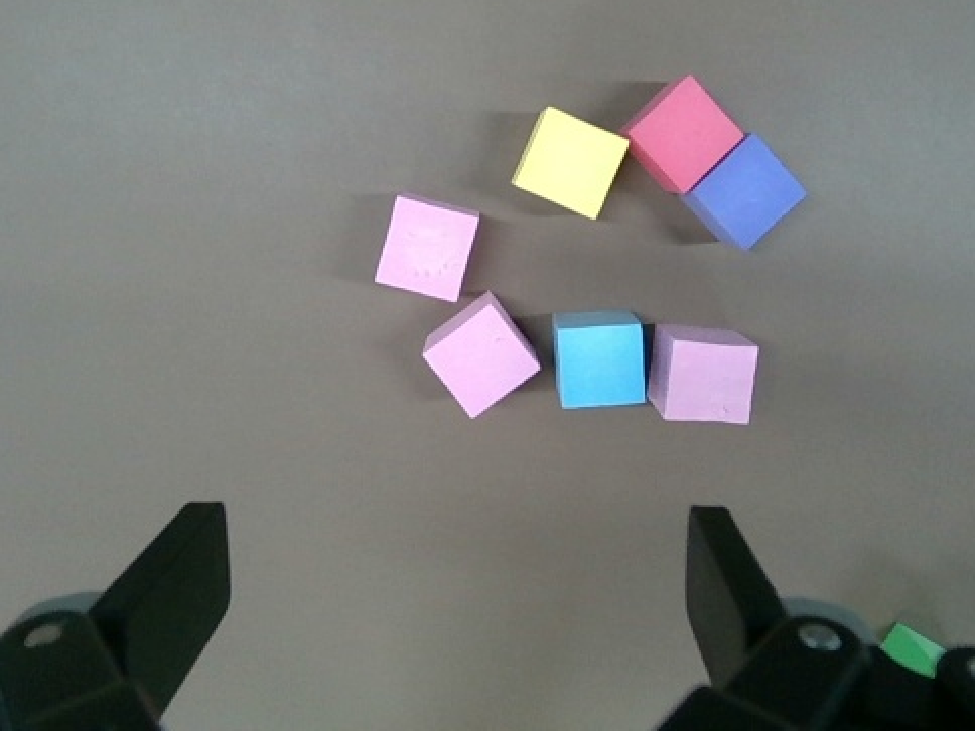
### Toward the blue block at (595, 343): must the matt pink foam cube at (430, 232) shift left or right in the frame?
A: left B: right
B: right

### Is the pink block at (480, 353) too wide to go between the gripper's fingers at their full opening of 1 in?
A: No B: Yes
B: Yes

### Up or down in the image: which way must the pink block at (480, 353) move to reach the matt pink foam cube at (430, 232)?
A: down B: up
B: up

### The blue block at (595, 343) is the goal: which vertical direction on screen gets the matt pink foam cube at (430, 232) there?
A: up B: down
B: down

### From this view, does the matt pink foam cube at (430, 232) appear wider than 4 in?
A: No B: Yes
A: No

